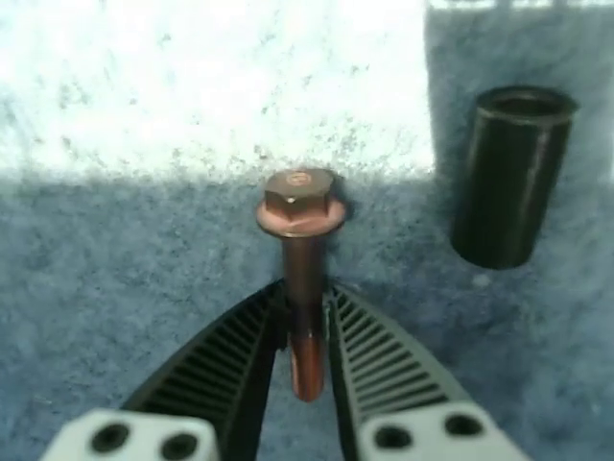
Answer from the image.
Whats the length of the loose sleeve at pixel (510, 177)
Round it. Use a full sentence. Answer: Judging from the image, the loose sleeve at pixel (510, 177) is about 4 centimetres long.
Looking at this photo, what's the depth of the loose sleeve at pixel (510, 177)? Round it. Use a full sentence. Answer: The distance between the lens and the loose sleeve at pixel (510, 177) is 8 centimetres.
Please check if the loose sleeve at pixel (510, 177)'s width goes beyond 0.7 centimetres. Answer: Yes
